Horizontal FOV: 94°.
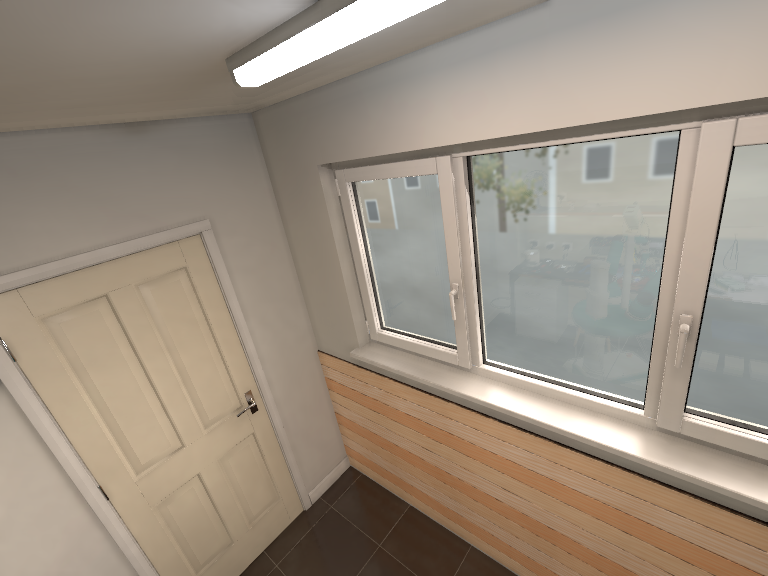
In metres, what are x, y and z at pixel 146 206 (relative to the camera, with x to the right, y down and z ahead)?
(-1.034, -0.355, 1.556)

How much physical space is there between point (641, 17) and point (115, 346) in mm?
2073

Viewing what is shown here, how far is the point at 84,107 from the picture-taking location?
1091mm

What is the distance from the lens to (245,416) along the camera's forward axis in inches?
80.77

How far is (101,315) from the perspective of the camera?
4.895 ft

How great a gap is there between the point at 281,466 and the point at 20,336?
153.2 cm

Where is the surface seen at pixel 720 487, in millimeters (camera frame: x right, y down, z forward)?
(969, 575, 1029)

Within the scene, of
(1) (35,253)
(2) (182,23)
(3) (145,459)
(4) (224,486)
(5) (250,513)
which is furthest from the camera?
(5) (250,513)

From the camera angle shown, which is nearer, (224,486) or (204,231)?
(204,231)

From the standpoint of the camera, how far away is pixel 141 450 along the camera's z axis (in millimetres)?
1672

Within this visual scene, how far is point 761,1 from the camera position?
686 millimetres

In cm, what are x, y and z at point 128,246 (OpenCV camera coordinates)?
(-108.3, -17.6, 151.5)

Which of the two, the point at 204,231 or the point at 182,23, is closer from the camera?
the point at 182,23

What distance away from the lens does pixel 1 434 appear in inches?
51.58

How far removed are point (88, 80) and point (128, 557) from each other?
199.8cm

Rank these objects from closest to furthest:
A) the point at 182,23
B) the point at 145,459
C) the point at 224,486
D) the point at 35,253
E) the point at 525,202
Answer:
1. the point at 182,23
2. the point at 35,253
3. the point at 145,459
4. the point at 224,486
5. the point at 525,202

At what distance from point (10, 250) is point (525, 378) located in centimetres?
200.8

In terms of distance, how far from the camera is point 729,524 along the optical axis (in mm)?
1099

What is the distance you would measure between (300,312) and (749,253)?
8.982ft

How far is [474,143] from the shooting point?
4.076 ft

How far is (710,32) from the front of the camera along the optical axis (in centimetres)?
74.3

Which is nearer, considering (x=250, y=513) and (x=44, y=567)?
(x=44, y=567)

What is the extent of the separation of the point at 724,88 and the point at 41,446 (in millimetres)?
2401
